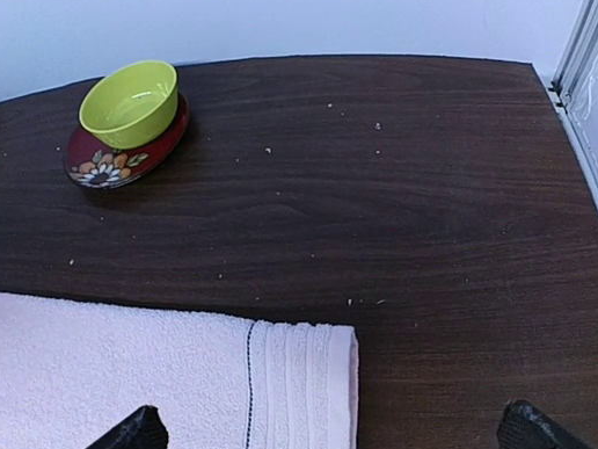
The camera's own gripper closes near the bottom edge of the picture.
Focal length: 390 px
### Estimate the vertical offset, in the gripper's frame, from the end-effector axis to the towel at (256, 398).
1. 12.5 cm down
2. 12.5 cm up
1. 12.5 cm down

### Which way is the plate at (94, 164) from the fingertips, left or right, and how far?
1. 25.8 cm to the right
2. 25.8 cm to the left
2. 25.8 cm to the left

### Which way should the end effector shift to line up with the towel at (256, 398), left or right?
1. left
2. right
1. left

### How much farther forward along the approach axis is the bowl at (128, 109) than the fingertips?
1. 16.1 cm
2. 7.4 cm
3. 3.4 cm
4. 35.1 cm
4. 35.1 cm

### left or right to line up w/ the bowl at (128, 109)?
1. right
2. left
2. left

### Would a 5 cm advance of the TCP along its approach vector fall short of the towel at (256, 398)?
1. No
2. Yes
2. Yes

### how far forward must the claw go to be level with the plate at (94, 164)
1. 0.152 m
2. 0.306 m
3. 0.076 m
2. 0.306 m

